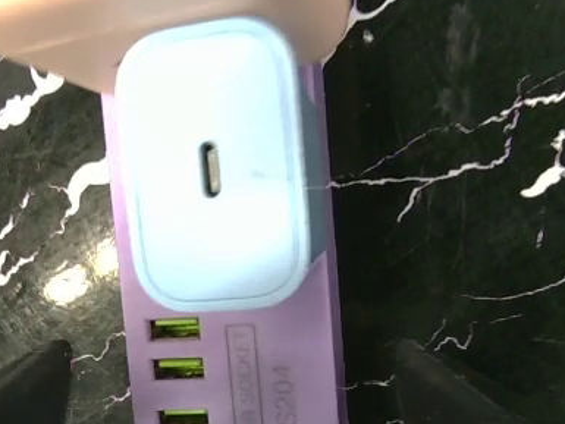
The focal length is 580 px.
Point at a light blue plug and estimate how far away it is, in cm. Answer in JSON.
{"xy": [220, 143], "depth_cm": 8.4}
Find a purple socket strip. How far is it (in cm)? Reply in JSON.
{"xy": [269, 390], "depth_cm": 13.1}
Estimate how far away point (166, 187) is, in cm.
8.7
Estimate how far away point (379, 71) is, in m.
0.154
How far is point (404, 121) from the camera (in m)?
0.153
